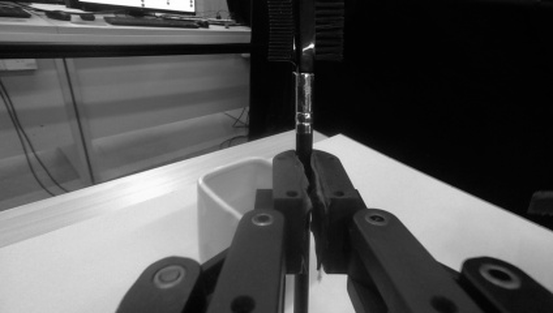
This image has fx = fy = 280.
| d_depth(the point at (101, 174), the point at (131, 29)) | 0.8 feet |
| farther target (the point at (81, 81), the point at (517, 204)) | the point at (81, 81) |
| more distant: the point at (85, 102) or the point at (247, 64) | the point at (247, 64) |
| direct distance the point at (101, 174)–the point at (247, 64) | 3.4 feet |
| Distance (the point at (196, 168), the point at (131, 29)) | 3.4 feet |
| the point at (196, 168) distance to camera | 1.6 feet |
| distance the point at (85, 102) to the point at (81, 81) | 0.3 feet |
